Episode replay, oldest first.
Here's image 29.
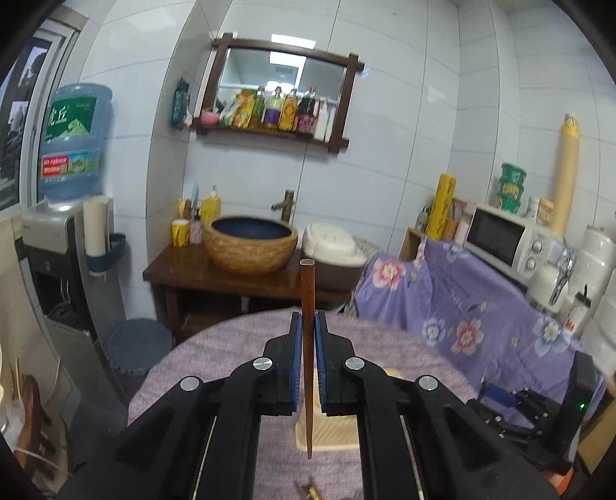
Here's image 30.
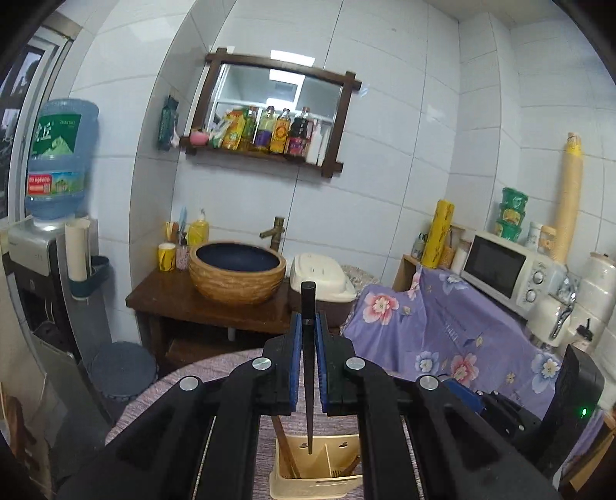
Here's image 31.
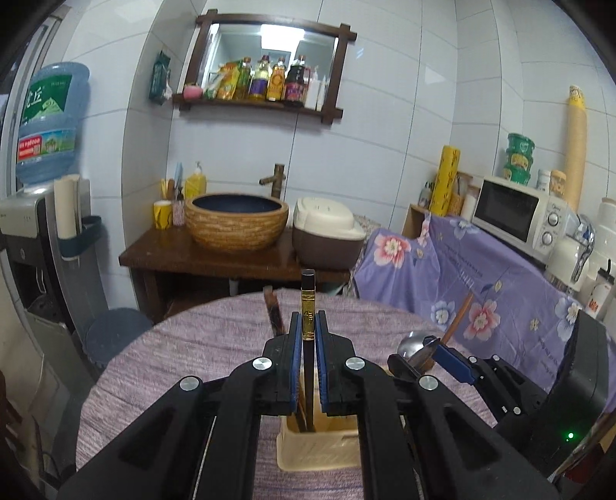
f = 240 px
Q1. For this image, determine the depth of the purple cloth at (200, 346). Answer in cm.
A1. That's 38 centimetres.

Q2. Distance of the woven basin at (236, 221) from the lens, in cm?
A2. The depth is 67 centimetres.

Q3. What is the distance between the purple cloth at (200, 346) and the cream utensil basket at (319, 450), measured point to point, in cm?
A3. About 29 centimetres apart.

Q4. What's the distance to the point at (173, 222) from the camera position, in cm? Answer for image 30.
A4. Looks like 102 centimetres.

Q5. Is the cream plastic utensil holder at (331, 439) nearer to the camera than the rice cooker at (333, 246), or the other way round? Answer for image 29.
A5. I'd say the cream plastic utensil holder.

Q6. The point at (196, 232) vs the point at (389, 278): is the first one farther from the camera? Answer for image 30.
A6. no

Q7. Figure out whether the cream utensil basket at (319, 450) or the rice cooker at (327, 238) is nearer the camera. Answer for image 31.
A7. Should be the cream utensil basket.

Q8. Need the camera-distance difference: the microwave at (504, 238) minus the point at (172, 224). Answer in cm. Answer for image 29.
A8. Just about -19 centimetres.

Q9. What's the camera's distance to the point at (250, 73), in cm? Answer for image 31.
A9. I'd estimate 76 centimetres.

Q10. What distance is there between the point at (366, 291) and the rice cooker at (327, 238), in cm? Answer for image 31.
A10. Around 23 centimetres, point to point.

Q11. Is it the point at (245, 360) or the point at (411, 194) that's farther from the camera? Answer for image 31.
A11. Looks like the point at (411, 194).

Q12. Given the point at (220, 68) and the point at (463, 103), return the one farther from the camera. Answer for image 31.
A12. The point at (463, 103), I'd say.

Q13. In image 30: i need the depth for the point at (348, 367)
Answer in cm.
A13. Roughly 8 centimetres.

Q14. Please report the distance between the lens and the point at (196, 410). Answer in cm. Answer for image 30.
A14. I'd estimate 5 centimetres.

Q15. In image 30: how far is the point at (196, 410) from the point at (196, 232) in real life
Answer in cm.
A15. That's roughly 106 centimetres.

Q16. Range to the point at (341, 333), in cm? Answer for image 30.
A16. It's 83 centimetres away.

